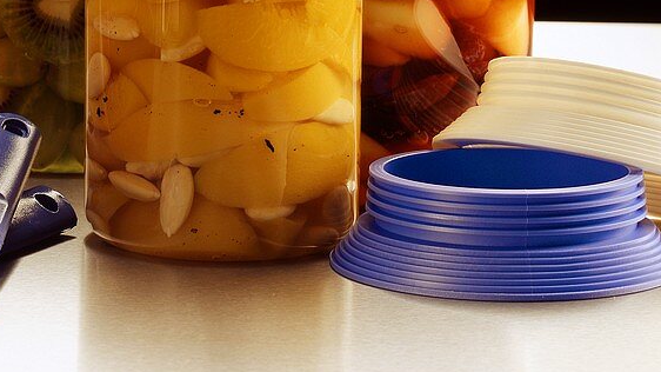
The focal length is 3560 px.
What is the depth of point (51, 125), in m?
1.303
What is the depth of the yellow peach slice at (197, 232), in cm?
119.3
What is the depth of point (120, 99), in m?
1.199
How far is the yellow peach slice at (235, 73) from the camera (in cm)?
117.6
